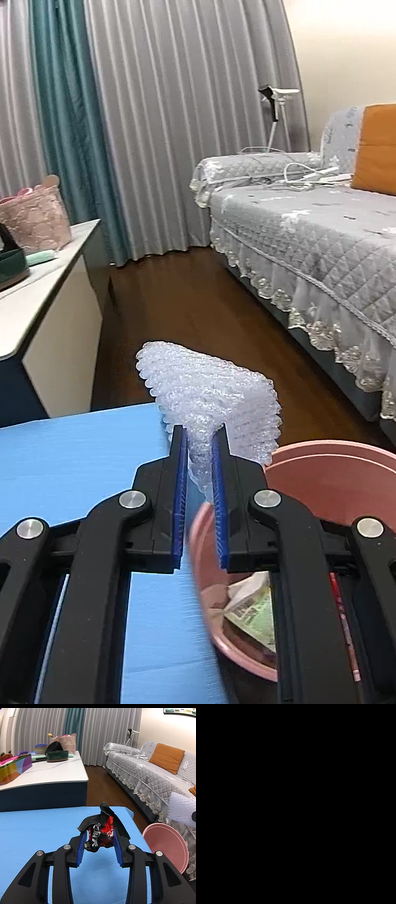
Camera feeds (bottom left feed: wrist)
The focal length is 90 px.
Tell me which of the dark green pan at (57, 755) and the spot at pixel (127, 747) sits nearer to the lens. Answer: dark green pan at (57, 755)
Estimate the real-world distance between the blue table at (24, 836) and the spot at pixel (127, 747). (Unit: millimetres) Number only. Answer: 1846
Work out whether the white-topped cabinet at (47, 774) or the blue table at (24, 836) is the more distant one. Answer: white-topped cabinet
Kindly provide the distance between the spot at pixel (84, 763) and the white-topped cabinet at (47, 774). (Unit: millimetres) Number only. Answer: 1870
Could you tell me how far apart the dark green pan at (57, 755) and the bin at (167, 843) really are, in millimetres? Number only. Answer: 747
